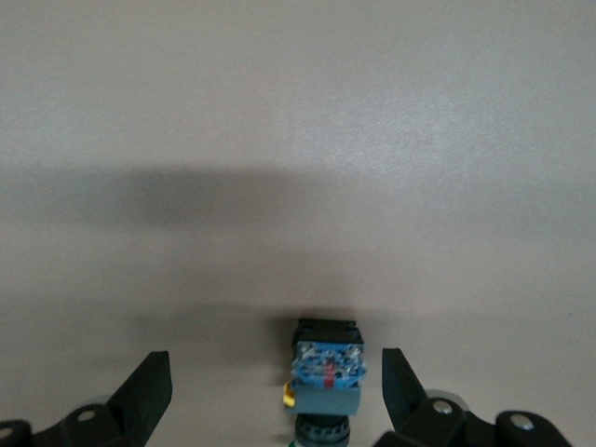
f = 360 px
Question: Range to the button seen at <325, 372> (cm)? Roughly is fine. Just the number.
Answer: 17

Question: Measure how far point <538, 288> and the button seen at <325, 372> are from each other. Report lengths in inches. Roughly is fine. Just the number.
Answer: 5

